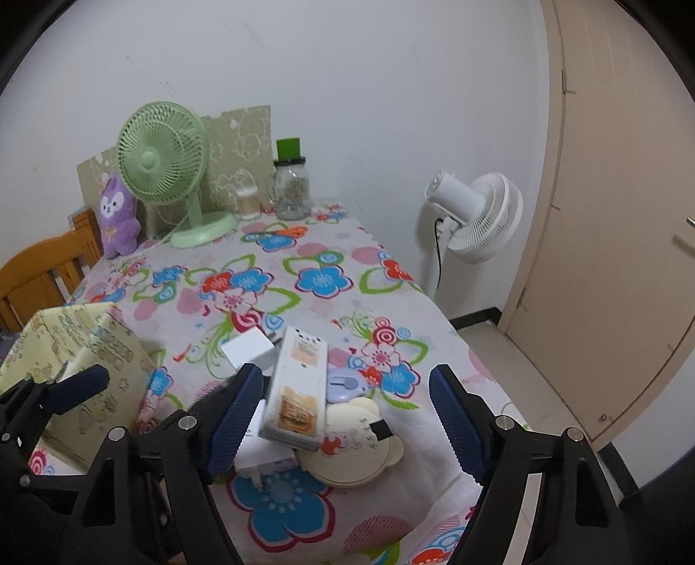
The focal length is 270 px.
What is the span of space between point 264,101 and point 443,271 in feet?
2.806

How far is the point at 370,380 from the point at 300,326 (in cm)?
10.6

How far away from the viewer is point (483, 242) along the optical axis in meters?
0.602

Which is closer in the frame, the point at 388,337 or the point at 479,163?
the point at 388,337

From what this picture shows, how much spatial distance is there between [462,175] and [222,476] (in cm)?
96.3

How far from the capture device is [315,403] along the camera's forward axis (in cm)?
19.0

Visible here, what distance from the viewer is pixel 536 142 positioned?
0.740 metres

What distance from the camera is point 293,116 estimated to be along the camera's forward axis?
1.817 feet

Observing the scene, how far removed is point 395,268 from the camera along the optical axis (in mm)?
406

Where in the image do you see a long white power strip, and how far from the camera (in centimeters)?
(299, 387), 19.6 centimeters

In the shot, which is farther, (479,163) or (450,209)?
(479,163)

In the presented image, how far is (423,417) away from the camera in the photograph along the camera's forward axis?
0.204m

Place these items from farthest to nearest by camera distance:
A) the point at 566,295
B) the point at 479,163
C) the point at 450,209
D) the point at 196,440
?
the point at 566,295 → the point at 479,163 → the point at 450,209 → the point at 196,440

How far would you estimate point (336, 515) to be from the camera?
0.469ft

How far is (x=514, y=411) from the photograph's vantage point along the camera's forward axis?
199 millimetres

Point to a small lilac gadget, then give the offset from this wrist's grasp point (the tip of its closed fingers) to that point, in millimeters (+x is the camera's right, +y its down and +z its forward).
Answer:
(345, 384), offset (-1, 40, 98)

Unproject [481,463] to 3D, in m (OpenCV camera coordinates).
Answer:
(0.040, 0.049, 0.061)

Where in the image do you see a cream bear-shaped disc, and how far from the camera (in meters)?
(351, 448), 0.181 meters

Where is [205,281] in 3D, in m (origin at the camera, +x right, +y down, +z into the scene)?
(-0.224, -0.027, 0.387)

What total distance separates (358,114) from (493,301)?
3.534 feet
